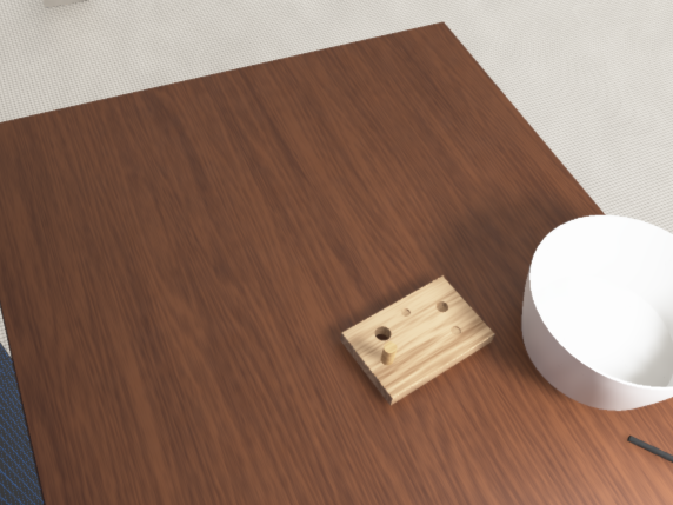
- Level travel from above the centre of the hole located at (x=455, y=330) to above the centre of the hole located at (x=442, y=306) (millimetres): 32
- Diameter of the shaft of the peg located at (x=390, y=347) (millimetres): 14
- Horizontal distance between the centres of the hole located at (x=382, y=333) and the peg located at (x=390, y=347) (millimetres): 31
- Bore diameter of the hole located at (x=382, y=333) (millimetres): 18
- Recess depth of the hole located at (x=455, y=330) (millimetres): 3
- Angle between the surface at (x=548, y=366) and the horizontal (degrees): 76
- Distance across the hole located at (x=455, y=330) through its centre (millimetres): 11
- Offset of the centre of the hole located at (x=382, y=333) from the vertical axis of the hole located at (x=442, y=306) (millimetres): 77
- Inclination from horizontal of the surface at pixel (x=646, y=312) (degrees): 1
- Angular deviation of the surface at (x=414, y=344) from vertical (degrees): 90
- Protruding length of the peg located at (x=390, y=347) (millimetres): 26
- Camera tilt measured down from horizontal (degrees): 53
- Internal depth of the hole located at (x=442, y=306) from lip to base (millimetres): 8
